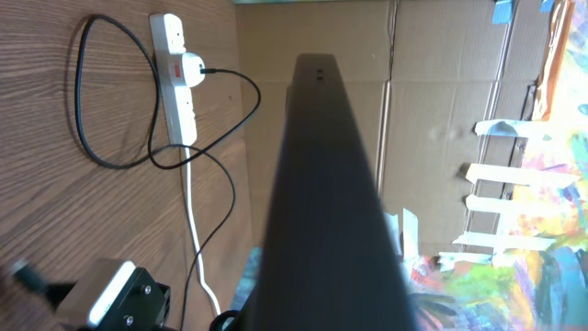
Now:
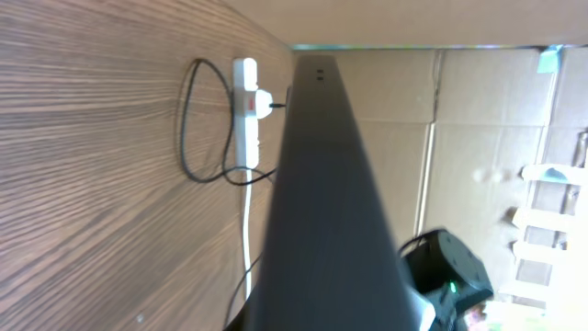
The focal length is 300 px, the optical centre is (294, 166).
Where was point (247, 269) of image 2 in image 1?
[198, 251]
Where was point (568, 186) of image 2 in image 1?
[516, 139]
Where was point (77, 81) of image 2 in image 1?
out of view
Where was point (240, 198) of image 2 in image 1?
[180, 178]
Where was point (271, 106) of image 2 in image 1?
[203, 72]
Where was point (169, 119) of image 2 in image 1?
[55, 97]
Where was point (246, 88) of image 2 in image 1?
[171, 52]
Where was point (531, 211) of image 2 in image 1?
[482, 166]
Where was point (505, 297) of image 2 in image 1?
[458, 247]
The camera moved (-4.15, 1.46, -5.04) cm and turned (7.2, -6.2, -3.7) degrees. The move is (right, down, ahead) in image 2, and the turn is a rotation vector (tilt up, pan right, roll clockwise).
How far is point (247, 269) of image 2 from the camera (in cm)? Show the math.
Match in image 1: (198, 251)
Lens distortion: small
Corrected for the turn = (198, 251) rotated by (-7.2, 6.2, 3.7) degrees = (223, 285)
Shift in x = 223 - 247 = -24 px
Pixels from centre = 223 - 294 = -71 px
Depth = (focal length * move right - pixels from centre * move ahead) / shift = (300 * (-4.15) - (-71) * (-5.04)) / (-24) = (-1245 - 357.84) / (-24) = -1602.84 / (-24) = 66.8 cm
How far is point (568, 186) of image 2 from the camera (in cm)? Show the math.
Match in image 1: (516, 139)
Lens distortion: small
Corrected for the turn = (516, 139) rotated by (-7.2, 6.2, 3.7) degrees = (571, 193)
Shift in y = 193 - 186 = 7 px, too small to triangulate
Estimated depth ~ 88.0 cm
